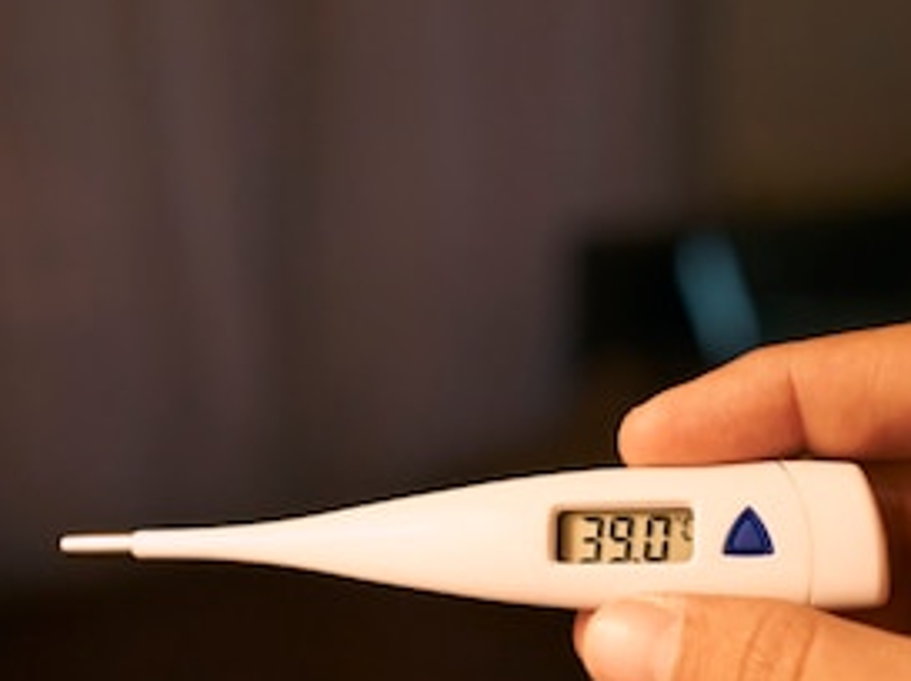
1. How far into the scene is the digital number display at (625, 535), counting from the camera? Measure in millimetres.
378
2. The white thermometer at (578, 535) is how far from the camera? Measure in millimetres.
376
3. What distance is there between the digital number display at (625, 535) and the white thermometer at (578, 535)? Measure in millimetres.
7
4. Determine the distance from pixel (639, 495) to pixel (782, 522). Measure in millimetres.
23
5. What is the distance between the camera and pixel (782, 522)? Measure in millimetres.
376
